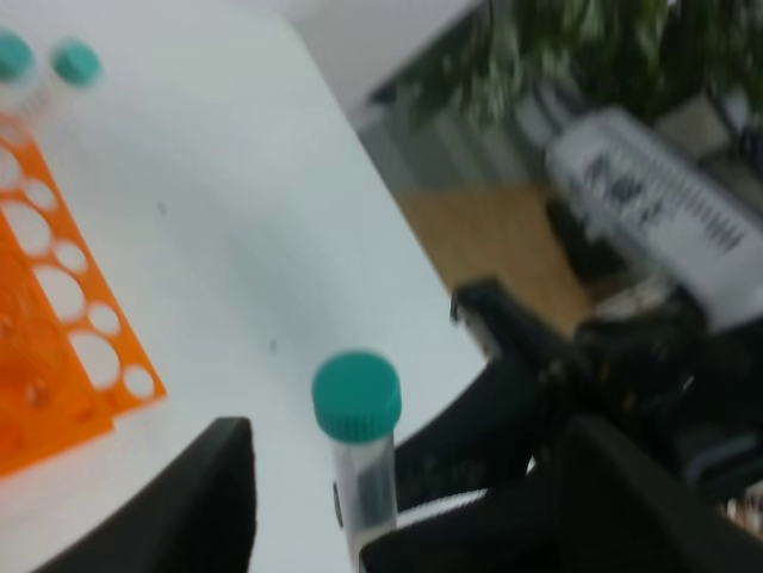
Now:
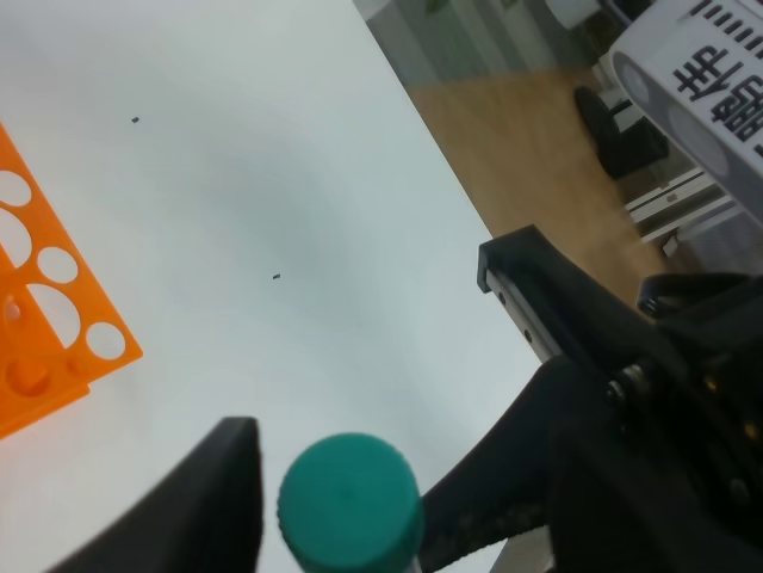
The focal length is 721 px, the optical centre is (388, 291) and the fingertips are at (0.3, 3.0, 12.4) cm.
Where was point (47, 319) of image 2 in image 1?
[85, 367]
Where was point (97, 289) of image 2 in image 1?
[134, 340]
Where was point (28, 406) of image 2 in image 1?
[76, 430]
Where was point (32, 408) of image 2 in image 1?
[79, 432]
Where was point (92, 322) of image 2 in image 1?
[129, 366]
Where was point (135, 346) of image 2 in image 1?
[161, 388]
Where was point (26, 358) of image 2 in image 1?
[76, 391]
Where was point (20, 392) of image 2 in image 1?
[71, 418]
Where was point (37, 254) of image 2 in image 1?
[89, 310]
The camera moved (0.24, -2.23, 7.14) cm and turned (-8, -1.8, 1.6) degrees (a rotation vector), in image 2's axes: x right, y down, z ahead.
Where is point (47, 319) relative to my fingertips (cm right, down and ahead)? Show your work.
In image 1: (85, 367)
Lens distortion: small
With the camera's turn undone = (85, 367) rotated by (8, 1.8, -1.6) degrees = (114, 274)
Disparity in x = 114 - 47 = 67 px
Pixels from centre = 114 - 388 = -274 px
Depth = (focal length × move right - pixels from centre × move ahead) / disparity = (721 × 0.24 - (-274) × 7.14) / 67 = (173.04 - (-1956.36)) / 67 = 2129.4 / 67 = 31.8 cm
Right of the camera = (x - centre x) × depth / focal length = (47 - 388) × 31.8 / 721 = -15.0 cm
Down from the camera = (y - centre y) × depth / focal length = (319 - 291) × 31.8 / 721 = 1.2 cm
From the fingertips = (right, down, depth) - fingertips = (-15.0, 1.2, 31.8) - (0.3, 3.0, 12.4) = (-15.3, -1.8, 19.4) cm
Between the fingers? no
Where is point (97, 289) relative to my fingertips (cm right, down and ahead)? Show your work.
In image 1: (134, 340)
Lens distortion: small
With the camera's turn undone = (134, 340) rotated by (8, 1.8, -1.6) degrees = (159, 246)
Disparity in x = 159 - 97 = 62 px
Pixels from centre = 159 - 388 = -229 px
Depth = (focal length × move right - pixels from centre × move ahead) / disparity = (721 × 0.24 - (-229) × 7.14) / 62 = (173.04 - (-1635.06)) / 62 = 1808.1 / 62 = 29.2 cm
Right of the camera = (x - centre x) × depth / focal length = (97 - 388) × 29.2 / 721 = -11.8 cm
Down from the camera = (y - centre y) × depth / focal length = (289 - 291) × 29.2 / 721 = -0.1 cm
From the fingertips = (right, down, depth) - fingertips = (-11.8, -0.1, 29.2) - (0.3, 3.0, 12.4) = (-12.1, -3.1, 16.8) cm
Between the fingers? no
